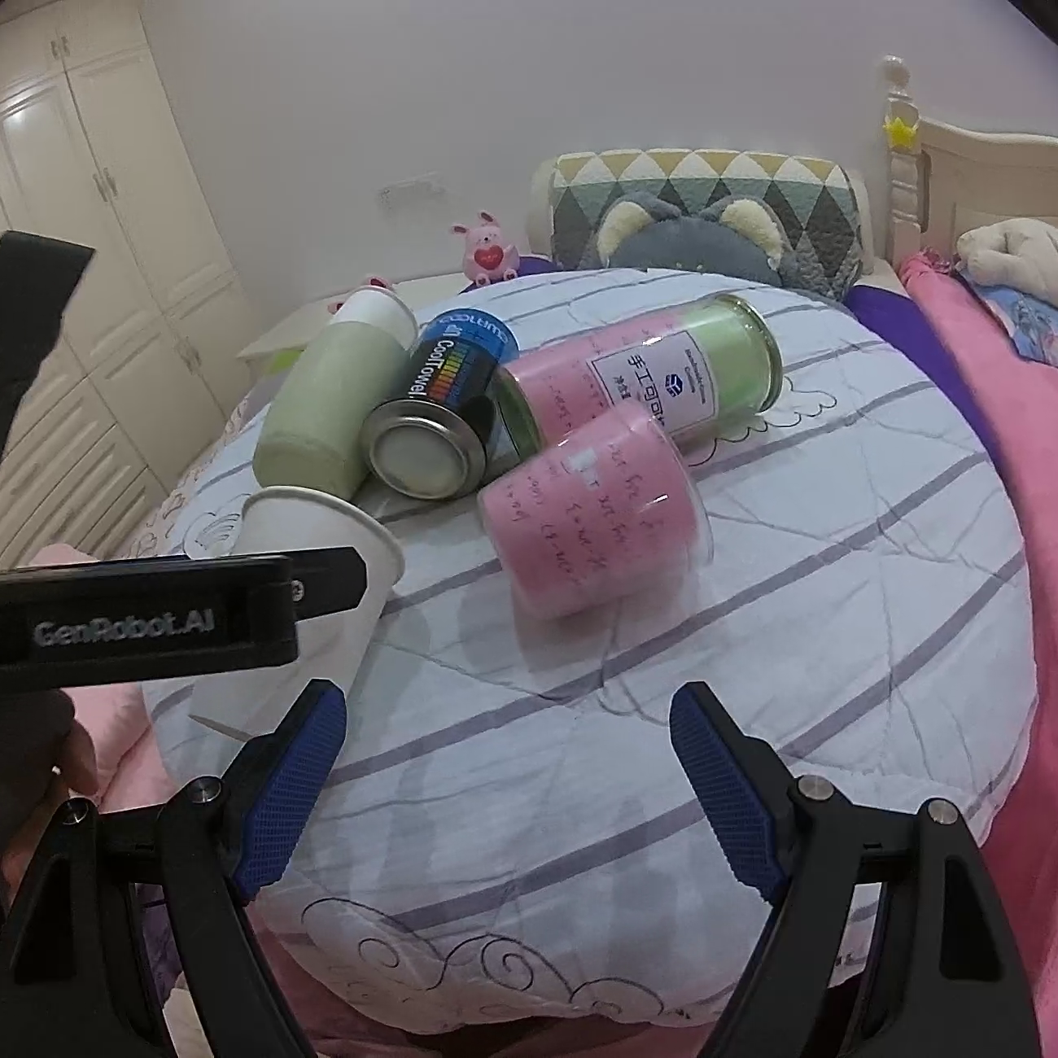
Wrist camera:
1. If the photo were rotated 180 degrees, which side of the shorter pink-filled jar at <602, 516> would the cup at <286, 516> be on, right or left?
Right.
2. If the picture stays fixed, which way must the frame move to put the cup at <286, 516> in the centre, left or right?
Left.
